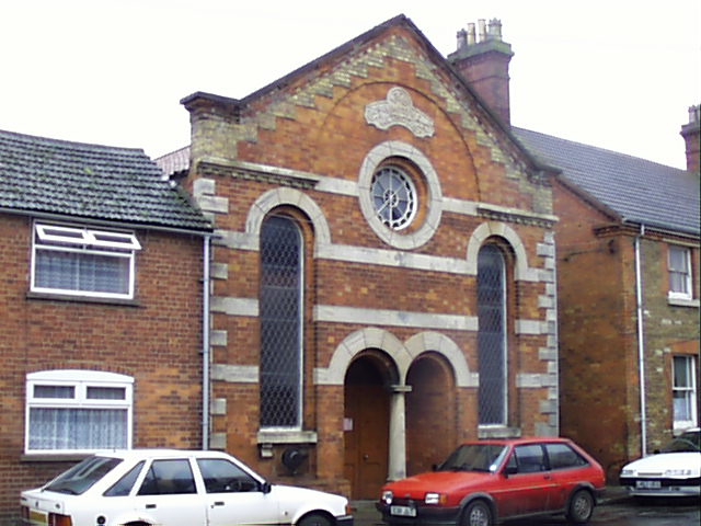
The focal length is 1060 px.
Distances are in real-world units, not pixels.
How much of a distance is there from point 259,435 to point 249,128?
5.19m

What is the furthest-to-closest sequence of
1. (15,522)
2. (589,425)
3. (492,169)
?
(589,425) → (492,169) → (15,522)

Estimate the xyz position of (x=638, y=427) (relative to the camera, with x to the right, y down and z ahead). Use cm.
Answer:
(675, 387, 2491)

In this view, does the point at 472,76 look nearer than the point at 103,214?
No

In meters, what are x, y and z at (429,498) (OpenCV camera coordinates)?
(1.18, 3.50, 15.82)

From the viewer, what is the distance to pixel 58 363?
15656mm

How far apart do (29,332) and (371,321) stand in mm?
6399

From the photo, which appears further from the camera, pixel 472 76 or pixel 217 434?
pixel 472 76

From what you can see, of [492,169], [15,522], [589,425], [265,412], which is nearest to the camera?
[15,522]

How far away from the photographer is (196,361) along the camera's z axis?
17.0 metres

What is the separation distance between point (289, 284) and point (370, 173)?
2.73 metres

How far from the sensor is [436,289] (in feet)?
67.1

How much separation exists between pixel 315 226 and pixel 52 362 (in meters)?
5.37

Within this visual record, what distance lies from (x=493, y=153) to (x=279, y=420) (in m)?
7.38

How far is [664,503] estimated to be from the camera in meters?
21.4

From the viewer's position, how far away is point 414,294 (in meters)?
20.1

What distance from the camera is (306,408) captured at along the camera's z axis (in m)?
18.5

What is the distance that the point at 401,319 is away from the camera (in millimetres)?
19797

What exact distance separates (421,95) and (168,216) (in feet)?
21.0

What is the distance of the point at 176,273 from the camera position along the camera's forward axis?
667 inches

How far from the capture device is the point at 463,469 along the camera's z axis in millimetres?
16969

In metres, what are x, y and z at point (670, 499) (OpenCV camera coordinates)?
(6.51, 4.79, 21.56)

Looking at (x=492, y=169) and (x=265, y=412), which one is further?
(x=492, y=169)
